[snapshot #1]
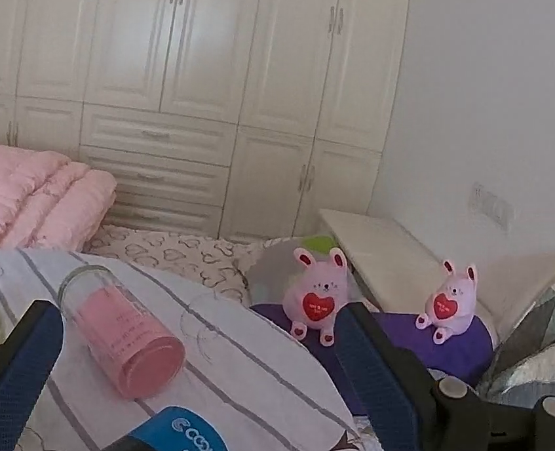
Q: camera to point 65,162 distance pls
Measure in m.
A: In camera coordinates, point 65,162 has a depth of 1.44 m.
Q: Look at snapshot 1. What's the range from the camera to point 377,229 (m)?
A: Seen from the camera, point 377,229 lies at a depth of 1.73 m.
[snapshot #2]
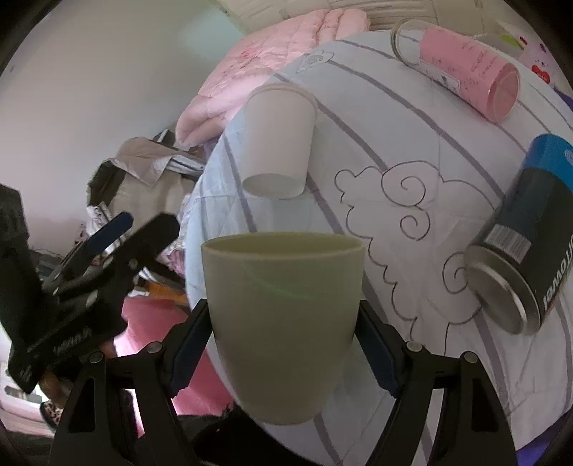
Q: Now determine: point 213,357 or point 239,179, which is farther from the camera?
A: Between point 213,357 and point 239,179, the greater distance from the camera belongs to point 239,179.
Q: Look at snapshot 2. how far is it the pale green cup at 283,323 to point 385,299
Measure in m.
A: The vector from the pale green cup at 283,323 to point 385,299 has a length of 0.08 m.
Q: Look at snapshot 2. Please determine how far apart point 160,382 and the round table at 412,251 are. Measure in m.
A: A straight line from point 160,382 to the round table at 412,251 would be 0.15 m long.
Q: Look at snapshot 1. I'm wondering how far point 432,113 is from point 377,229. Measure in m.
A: Taking depth into account, point 377,229 and point 432,113 are 0.56 m apart.
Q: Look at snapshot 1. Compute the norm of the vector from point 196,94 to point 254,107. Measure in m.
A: In the real scene, point 196,94 and point 254,107 are separated by 0.29 m, point to point.
